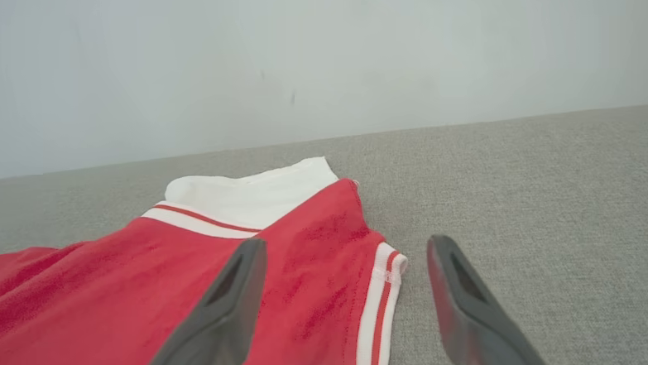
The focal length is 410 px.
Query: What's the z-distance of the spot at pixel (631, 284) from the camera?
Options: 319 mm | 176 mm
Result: 176 mm
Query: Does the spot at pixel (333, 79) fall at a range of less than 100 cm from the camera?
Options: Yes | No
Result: Yes
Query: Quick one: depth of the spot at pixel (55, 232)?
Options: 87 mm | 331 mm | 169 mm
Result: 331 mm
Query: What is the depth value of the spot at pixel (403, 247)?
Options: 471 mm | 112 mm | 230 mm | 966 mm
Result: 230 mm
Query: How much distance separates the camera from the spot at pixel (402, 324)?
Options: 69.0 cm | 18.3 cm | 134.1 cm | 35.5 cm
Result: 18.3 cm
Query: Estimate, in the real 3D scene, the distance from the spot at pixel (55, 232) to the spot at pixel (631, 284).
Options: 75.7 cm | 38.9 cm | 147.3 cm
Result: 38.9 cm
